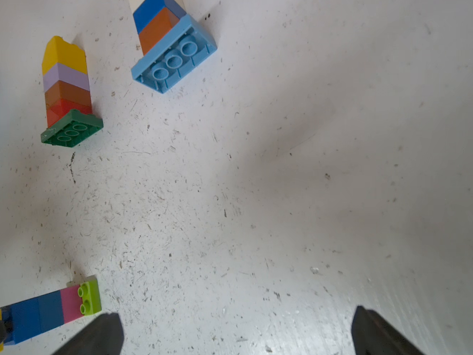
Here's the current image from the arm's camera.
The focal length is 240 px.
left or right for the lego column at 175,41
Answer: left
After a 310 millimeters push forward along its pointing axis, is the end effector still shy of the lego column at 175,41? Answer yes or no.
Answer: no
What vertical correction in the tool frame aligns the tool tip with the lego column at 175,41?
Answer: up by 101 millimeters
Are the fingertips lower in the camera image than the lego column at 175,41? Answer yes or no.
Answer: yes
